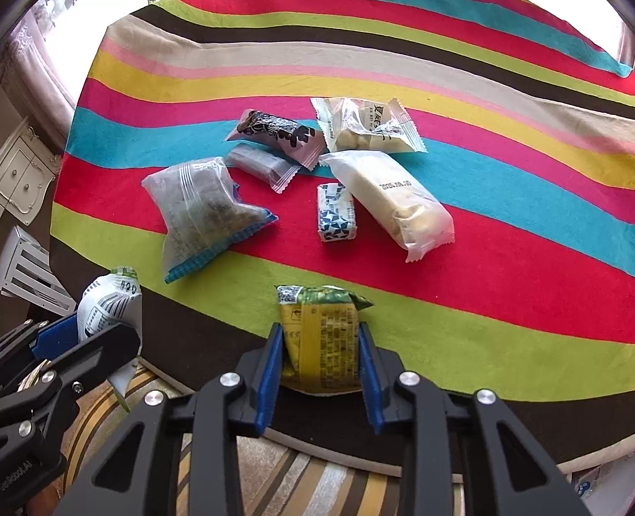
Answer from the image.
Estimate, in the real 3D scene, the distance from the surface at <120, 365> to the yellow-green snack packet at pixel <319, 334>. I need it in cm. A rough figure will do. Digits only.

9

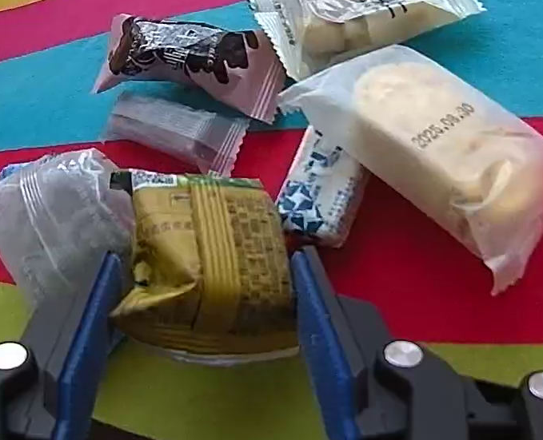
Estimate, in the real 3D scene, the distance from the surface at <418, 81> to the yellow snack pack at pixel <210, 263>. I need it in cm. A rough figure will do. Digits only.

8

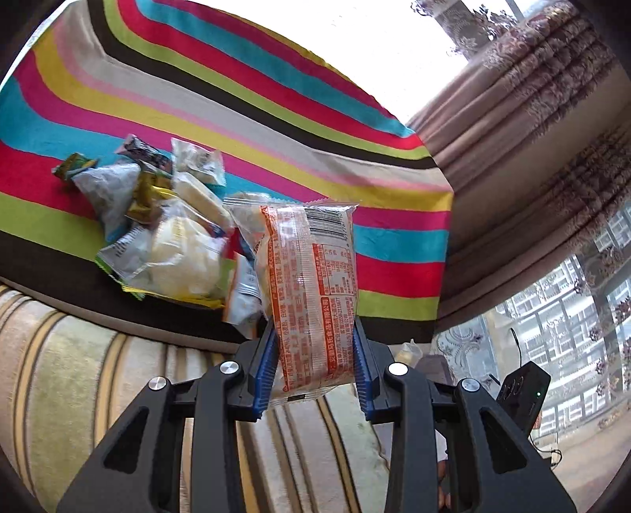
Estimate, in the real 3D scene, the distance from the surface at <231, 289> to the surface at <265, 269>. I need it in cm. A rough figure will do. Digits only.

10

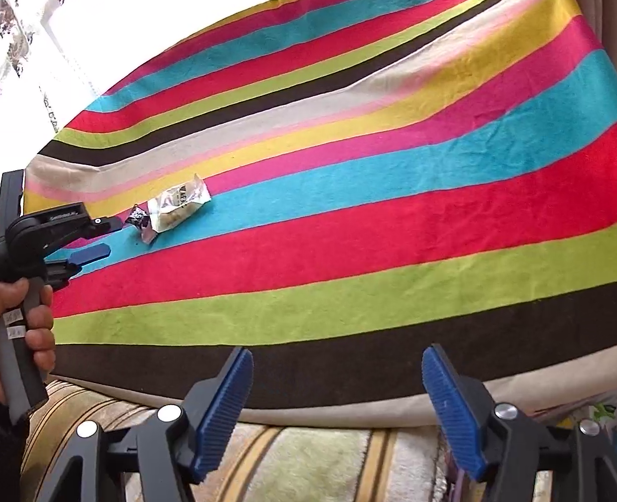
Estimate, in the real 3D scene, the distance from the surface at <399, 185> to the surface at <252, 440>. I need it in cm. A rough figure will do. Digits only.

22

